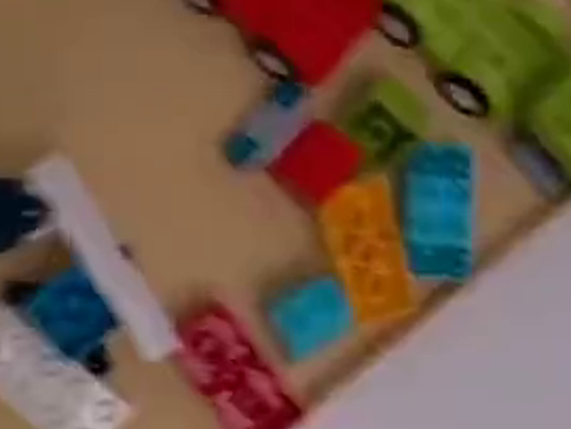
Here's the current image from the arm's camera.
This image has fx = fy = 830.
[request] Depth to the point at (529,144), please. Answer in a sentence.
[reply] Its depth is about 17.0 inches.
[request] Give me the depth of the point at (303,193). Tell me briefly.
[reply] 15.1 inches from the camera.
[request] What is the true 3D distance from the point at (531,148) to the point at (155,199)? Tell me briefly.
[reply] About 7.6 inches.
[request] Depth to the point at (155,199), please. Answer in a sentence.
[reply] It's 15.3 inches away.
